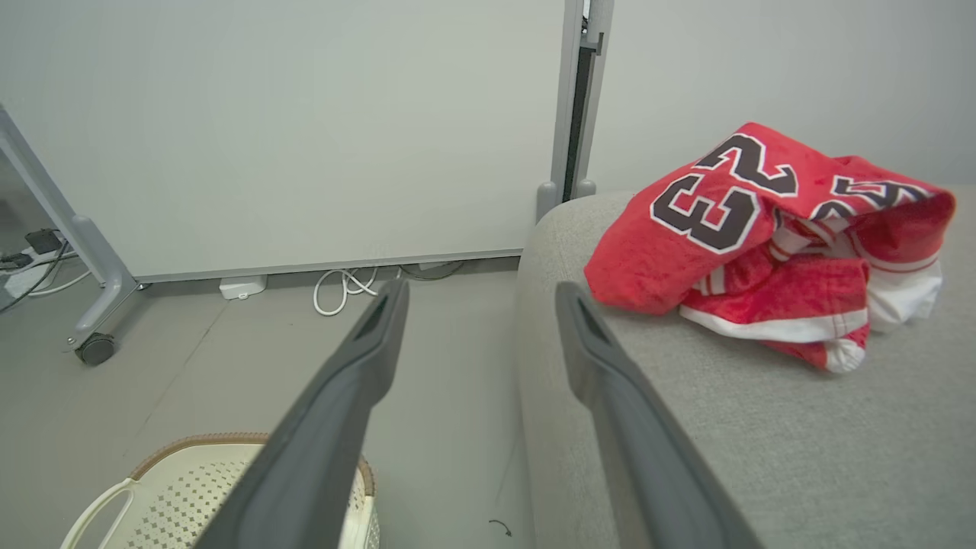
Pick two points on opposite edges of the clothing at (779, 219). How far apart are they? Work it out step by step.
Real size ≈ 13.8 cm
Edge pixels: (744, 338), (802, 144)
Apparent size = sqrt((802 - 744)^2 + (338 - 144)^2) = 202 px
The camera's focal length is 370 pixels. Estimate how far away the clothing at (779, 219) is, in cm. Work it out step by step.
Distance = focal length * real size / apparent size = 370 * 13.8 / 202 = 25.3 cm
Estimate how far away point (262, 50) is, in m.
0.57
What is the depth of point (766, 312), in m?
0.23
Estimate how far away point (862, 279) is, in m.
0.21
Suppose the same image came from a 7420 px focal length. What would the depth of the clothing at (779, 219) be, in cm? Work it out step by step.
Distance = focal length * real size / apparent size = 7420 * 13.8 / 202 = 506.9 cm
